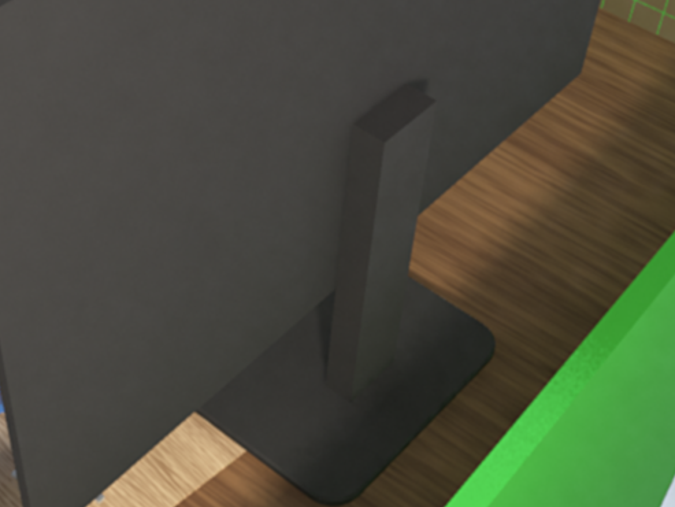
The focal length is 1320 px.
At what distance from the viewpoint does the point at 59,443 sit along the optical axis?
739mm

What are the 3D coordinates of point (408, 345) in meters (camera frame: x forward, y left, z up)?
(1.055, -0.057, -0.074)

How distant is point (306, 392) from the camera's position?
101.6 centimetres

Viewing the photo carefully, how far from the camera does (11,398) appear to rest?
0.68 m

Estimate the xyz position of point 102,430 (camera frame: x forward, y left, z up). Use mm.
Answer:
(772, 139, -104)

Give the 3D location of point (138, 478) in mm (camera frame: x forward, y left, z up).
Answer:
(964, 146, -166)

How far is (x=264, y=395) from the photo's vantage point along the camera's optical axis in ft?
3.32

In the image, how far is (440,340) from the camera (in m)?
1.06

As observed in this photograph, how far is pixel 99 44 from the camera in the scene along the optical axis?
0.58 metres

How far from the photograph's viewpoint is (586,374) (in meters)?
0.88

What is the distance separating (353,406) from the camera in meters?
1.01

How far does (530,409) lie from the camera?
0.86 m
